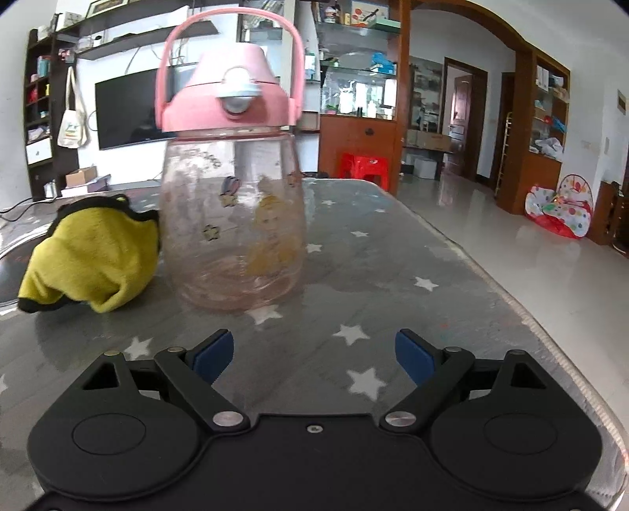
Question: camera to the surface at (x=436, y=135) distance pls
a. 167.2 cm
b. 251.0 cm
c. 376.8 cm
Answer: c

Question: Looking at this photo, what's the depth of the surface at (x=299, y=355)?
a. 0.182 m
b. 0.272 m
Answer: a

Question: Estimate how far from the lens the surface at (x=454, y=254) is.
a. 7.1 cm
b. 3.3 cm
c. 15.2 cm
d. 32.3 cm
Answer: d

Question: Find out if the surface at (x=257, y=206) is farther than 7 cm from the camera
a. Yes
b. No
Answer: a

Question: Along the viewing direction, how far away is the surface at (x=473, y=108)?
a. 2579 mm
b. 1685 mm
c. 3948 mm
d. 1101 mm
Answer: c

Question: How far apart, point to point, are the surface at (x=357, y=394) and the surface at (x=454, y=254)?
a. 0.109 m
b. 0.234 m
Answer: b

